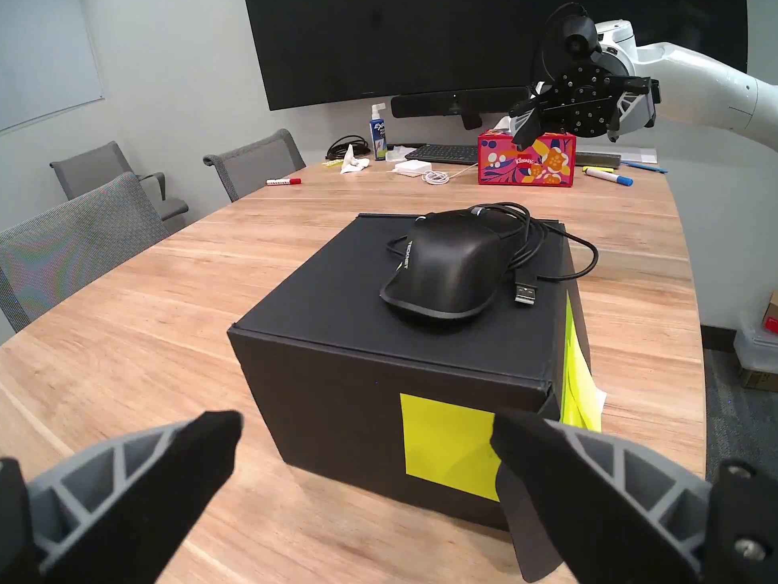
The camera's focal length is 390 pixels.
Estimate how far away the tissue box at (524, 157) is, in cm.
89.8
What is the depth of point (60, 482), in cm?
6.2
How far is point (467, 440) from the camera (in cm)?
23.3
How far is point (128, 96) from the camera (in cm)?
206.8
